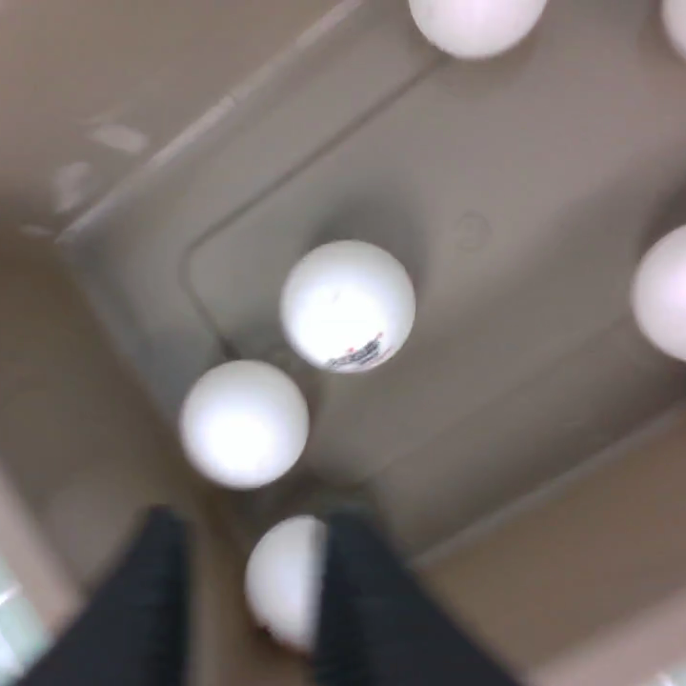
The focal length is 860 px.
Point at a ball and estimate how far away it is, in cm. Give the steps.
Position in the image: (350, 293)
Endpoints: (281, 306), (414, 306)
Size in the image = 414 − 281 = 133 px
Actual size ≈ 3.8 cm
Distance from the camera = focal length × actual size / size in the image = 860 × 3.8 / 133 = 24.6 cm
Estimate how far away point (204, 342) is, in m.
0.279
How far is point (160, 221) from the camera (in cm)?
28.1
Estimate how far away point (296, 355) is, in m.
0.271
